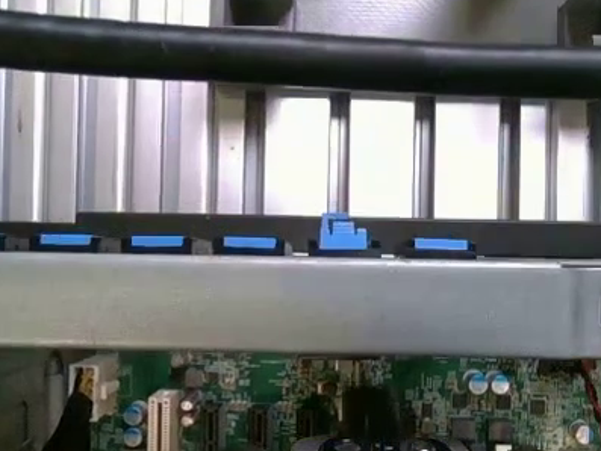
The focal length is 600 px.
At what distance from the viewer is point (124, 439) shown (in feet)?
0.818

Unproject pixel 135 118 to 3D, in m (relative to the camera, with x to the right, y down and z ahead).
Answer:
(-0.076, -0.049, 0.281)

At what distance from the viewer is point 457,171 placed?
273mm

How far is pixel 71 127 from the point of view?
0.282 meters

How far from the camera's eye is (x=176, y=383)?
257 mm

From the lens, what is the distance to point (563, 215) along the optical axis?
270 mm

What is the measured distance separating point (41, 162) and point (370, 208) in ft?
0.502

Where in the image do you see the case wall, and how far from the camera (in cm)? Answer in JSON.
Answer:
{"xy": [295, 297], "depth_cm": 10.3}

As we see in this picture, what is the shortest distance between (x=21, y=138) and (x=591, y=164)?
0.264 meters

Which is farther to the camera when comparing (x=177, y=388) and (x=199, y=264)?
(x=177, y=388)

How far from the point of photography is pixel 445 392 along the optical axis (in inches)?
9.81

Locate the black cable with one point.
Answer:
[327, 58]

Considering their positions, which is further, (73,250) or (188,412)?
(188,412)

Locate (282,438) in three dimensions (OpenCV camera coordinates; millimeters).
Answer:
(-8, 92, 253)

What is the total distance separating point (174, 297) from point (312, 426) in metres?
0.165

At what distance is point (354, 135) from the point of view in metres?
0.277

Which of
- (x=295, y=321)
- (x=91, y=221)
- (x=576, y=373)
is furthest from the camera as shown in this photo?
(x=91, y=221)

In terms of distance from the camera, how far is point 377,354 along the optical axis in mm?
102
